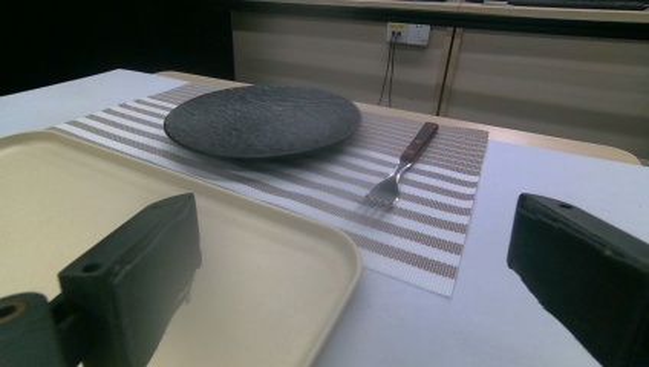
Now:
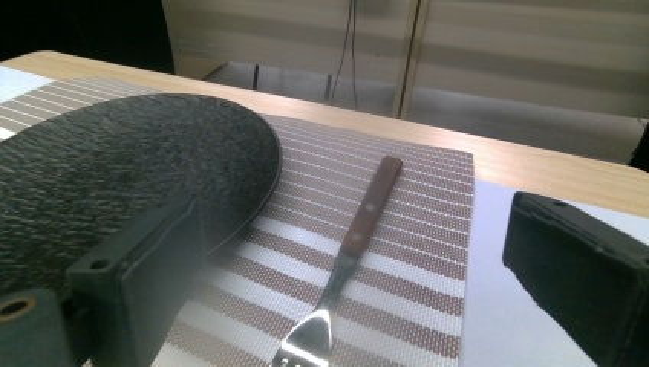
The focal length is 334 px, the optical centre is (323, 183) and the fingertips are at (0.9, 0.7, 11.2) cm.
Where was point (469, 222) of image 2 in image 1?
[482, 155]
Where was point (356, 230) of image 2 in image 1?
[410, 148]
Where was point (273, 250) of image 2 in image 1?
[357, 158]
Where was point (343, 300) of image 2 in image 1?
[404, 178]
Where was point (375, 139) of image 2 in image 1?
[418, 120]
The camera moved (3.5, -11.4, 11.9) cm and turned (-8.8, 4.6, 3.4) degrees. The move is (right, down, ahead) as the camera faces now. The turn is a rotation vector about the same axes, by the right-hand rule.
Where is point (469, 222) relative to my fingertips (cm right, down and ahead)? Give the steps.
In image 1: (482, 155)
Lens distortion: small
Without the rotation = (482, 155) rotated by (8.8, -4.6, -3.4) degrees = (451, 95)
Disparity in y = 95 − 222 = -127 px
Pixels from centre = 95 − 183 = -88 px
Depth = (focal length × move down − pixels from centre × move ahead) ÷ disparity = (334 × (-11.4) − (-88) × 11.9) ÷ (-127) = (-3807.6 − (-1047.2)) ÷ (-127) = -2760.4 ÷ (-127) = 21.7 cm
Right of the camera = (x − centre x) × depth ÷ focal length = (469 − 323) × 21.7 ÷ 334 = 9.5 cm
Down from the camera = (y − centre y) × depth ÷ focal length = (222 − 183) × 21.7 ÷ 334 = 2.5 cm
Offset = (right, down, depth) − fingertips = (9.5, 2.5, 21.7) − (0.9, 0.7, 11.2) = (8.6, 1.8, 10.5) cm
Would the fingertips close on that exact spot? no
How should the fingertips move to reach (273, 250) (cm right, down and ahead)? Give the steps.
In image 1: (357, 158)
Lens distortion: small
Without the rotation = (357, 158) rotated by (8.8, -4.6, -3.4) degrees = (327, 104)
Disparity in y = 104 − 250 = -146 px
Pixels from centre = 104 − 183 = -79 px
Depth = (focal length × move down − pixels from centre × move ahead) ÷ disparity = (334 × (-11.4) − (-79) × 11.9) ÷ (-146) = (-3807.6 − (-940.1)) ÷ (-146) = -2867.5 ÷ (-146) = 19.6 cm
Right of the camera = (x − centre x) × depth ÷ focal length = (273 − 323) × 19.6 ÷ 334 = -2.9 cm
Down from the camera = (y − centre y) × depth ÷ focal length = (250 − 183) × 19.6 ÷ 334 = 3.9 cm
Offset = (right, down, depth) − fingertips = (-2.9, 3.9, 19.6) − (0.9, 0.7, 11.2) = (-3.8, 3.2, 8.4) cm
Would the fingertips close on that exact spot? no
